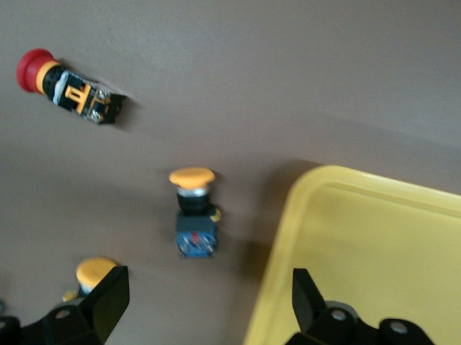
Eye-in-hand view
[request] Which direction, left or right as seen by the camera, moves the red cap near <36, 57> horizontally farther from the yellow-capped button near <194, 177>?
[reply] left
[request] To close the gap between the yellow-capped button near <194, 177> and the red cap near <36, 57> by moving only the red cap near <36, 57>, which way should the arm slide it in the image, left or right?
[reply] right
